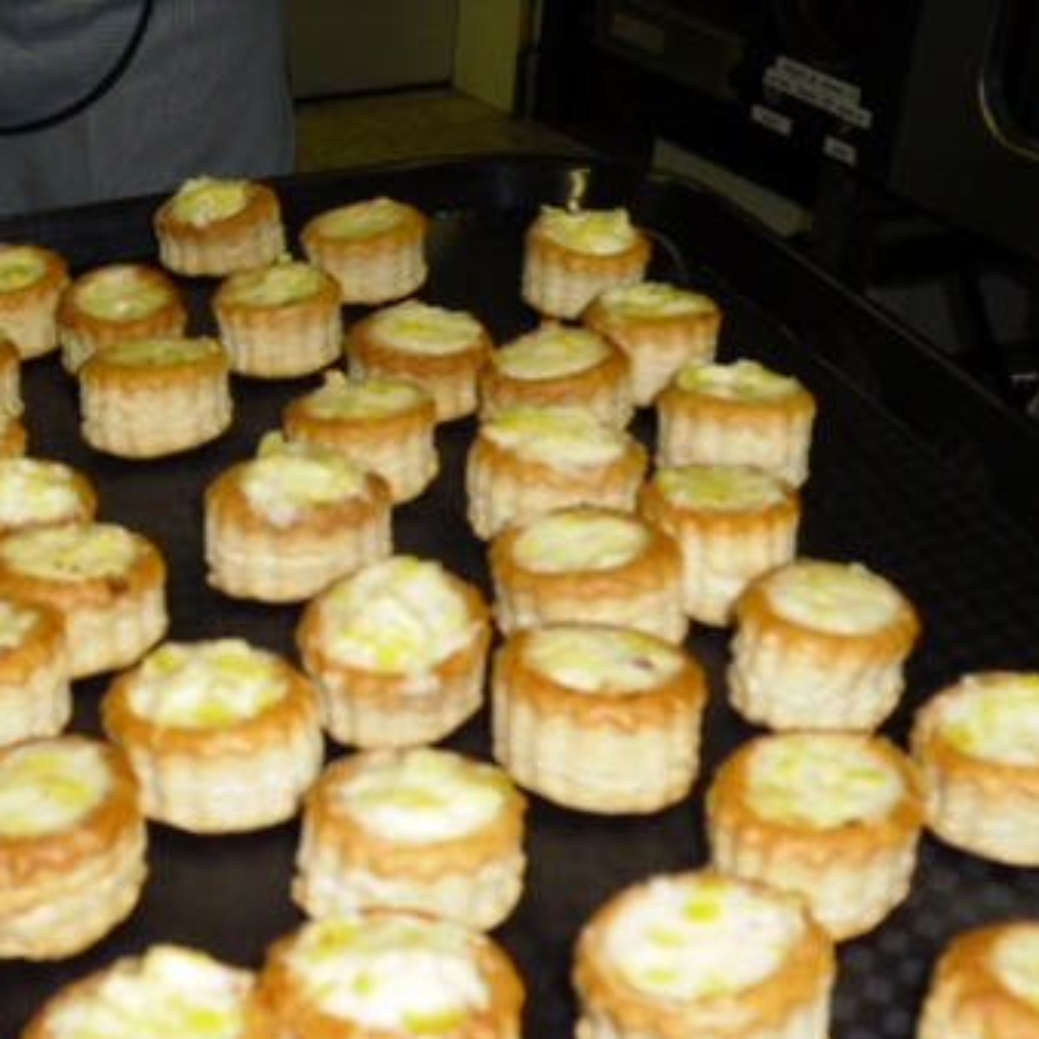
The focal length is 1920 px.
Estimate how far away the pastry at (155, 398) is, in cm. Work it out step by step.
Endpoints: (79, 399), (232, 399)
Actual span ≈ 5.0 cm
Apparent span = 232 - 79 = 153 px
Distance = focal length · actual span / apparent span = 1920 · 5.0 / 153 = 62.7 cm
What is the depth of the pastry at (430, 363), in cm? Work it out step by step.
Endpoints: (345, 338), (480, 372)
Actual span ≈ 4.7 cm
Apparent span = √((480 - 345)² + (372 - 338)²) = 139 px
Distance = focal length · actual span / apparent span = 1920 · 4.7 / 139 = 64.9 cm
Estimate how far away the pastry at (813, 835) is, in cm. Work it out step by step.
Endpoints: (706, 833), (920, 833)
Actual span ≈ 4.4 cm
Apparent span = 920 - 706 = 214 px
Distance = focal length · actual span / apparent span = 1920 · 4.4 / 214 = 39.5 cm
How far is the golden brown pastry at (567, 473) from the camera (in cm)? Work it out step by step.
Endpoints: (466, 489), (646, 451)
Actual span ≈ 5.0 cm
Apparent span = √((646 - 466)² + (489 - 451)²) = 184 px
Distance = focal length · actual span / apparent span = 1920 · 5.0 / 184 = 52.2 cm
